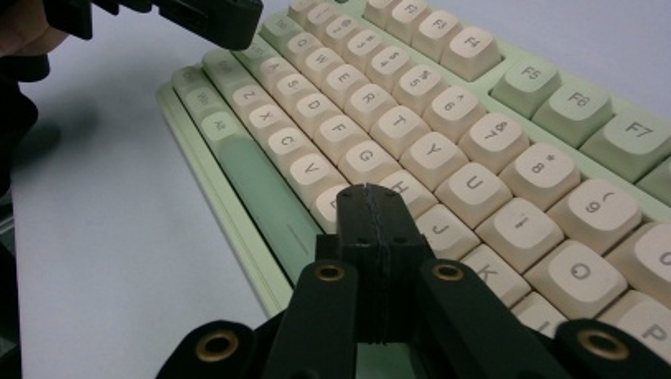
Need depth of the spacebar @ (261,195) from the camera. Give it in centimeters. Just the number. Answer: 13.3
What is the depth value of pixel (28,271)? Give it in centimeters. Just the number. Answer: 16.7
Let me know the depth of pixel (312,28). Give it in centimeters. Just the number. Answer: 18.6
Could you figure out which of pixel (60,208) and pixel (103,323) is farther away? Answer: pixel (60,208)
how far away is pixel (28,271) from the spacebar @ (261,195)
Give it in centimeters. Just the number. Answer: 12.7
How far away does pixel (424,91) sit from the point where this was shot? Give it in centimeters. Just the number. Answer: 13.9
